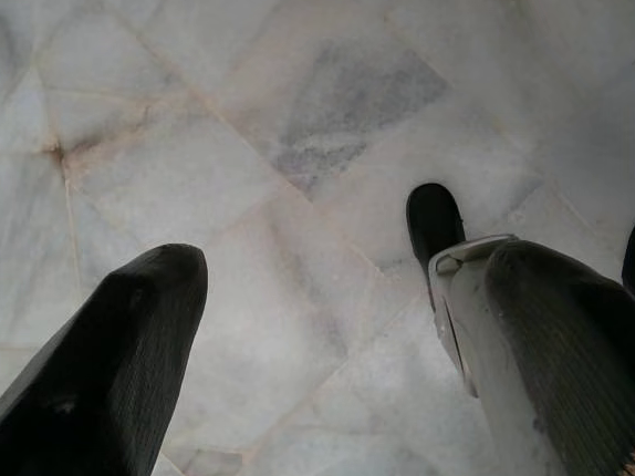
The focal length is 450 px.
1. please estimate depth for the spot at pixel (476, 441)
657 millimeters
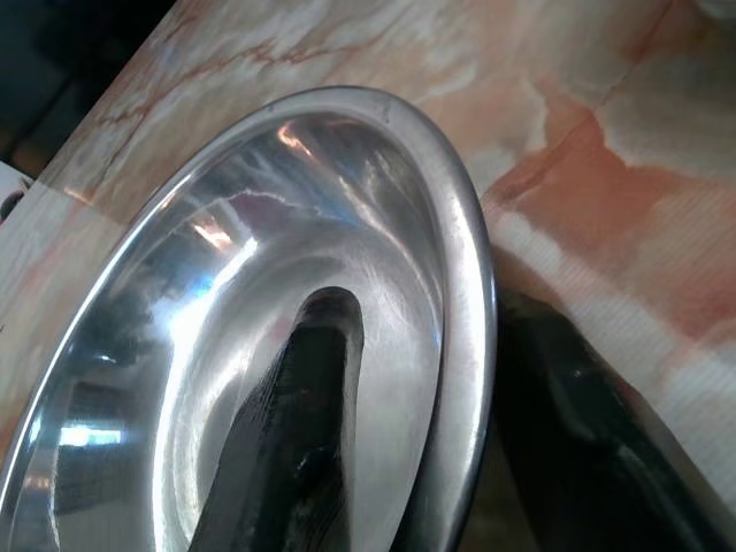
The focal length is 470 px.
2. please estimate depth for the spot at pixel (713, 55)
115 millimeters
